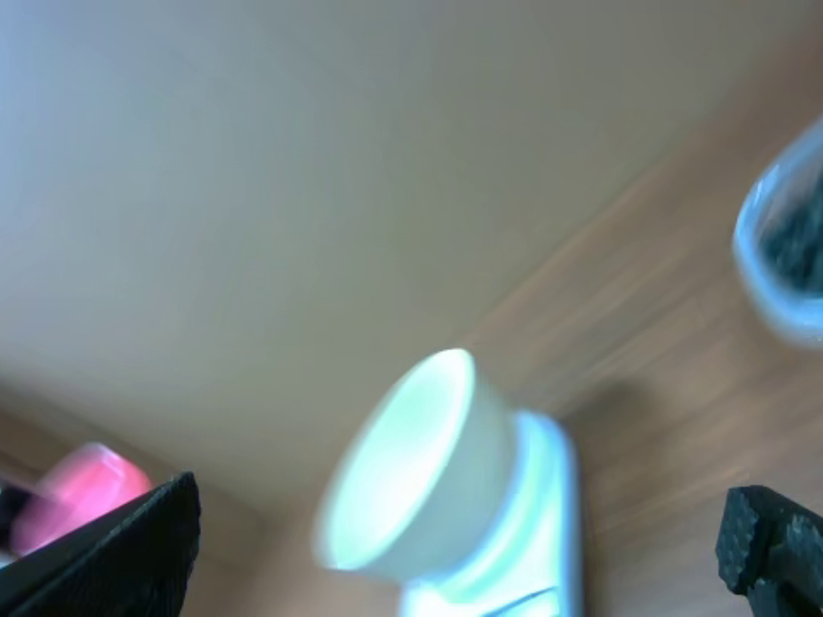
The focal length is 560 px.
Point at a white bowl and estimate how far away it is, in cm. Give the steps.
Position in the image: (438, 489)
Opposite edges: (364, 571), (488, 386)
Size in pixels = √((488 − 364)² + (571 − 386)²) = 223 px
Physical size ≈ 13.1 cm
Depth = focal length × physical size / size in pixels = 560 × 13.1 / 223 = 32.9 cm
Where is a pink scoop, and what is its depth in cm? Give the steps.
Position in the image: (95, 480)
Opposite edges: (16, 521), (128, 462)
Size in pixels = √((128 − 16)² + (521 − 462)²) = 127 px
Physical size ≈ 8.1 cm
Depth = focal length × physical size / size in pixels = 560 × 8.1 / 127 = 35.7 cm
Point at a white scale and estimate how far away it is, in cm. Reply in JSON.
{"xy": [518, 576], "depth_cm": 32.5}
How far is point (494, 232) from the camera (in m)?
0.650
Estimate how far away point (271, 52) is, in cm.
56.2
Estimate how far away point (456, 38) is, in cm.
53.3
